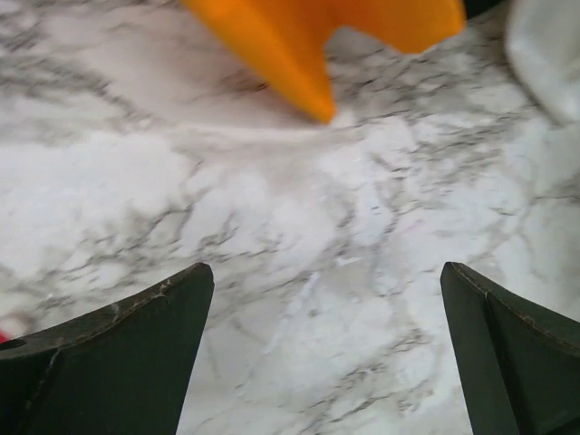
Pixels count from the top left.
Is the red-capped marker inside 10 centimetres of the manipulator's finger tips?
No

